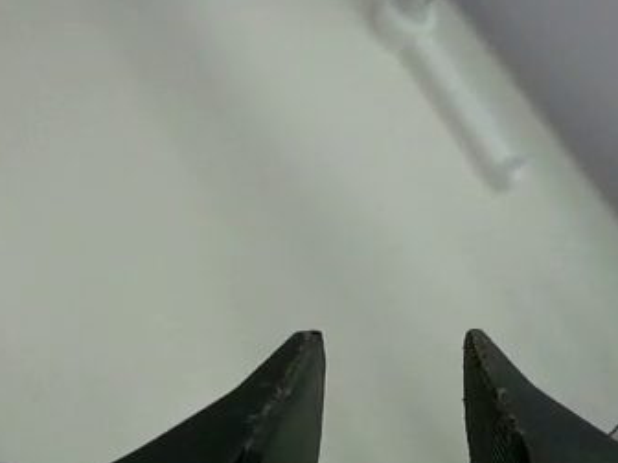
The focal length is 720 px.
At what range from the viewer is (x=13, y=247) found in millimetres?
445

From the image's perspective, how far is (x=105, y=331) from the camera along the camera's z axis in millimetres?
440

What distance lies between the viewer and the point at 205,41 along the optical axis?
0.577 metres

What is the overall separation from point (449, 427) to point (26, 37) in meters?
0.398

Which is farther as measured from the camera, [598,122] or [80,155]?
[598,122]

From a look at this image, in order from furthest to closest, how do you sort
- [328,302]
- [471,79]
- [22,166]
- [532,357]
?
1. [471,79]
2. [532,357]
3. [328,302]
4. [22,166]

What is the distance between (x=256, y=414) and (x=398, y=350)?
0.419 m

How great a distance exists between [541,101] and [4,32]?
0.477 meters

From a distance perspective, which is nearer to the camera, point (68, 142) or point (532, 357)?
point (68, 142)

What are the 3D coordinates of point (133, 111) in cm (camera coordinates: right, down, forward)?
(-12.2, -8.4, 52.1)

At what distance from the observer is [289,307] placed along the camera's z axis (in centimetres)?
49.2

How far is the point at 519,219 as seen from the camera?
2.016 ft

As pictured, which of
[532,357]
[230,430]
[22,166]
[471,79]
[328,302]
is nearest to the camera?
[230,430]

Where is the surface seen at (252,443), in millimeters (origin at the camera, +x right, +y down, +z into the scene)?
(-7, 26, 88)

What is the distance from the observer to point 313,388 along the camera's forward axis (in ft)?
0.418

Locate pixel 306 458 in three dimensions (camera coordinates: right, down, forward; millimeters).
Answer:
(0, 38, 119)

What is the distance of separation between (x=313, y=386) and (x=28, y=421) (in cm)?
32.2

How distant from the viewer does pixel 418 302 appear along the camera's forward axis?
533 mm

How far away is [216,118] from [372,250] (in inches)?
5.98

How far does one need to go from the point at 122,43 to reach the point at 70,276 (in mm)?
192

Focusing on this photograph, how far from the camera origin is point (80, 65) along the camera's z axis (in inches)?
20.59

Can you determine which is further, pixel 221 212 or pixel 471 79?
pixel 471 79

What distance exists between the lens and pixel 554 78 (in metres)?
0.708
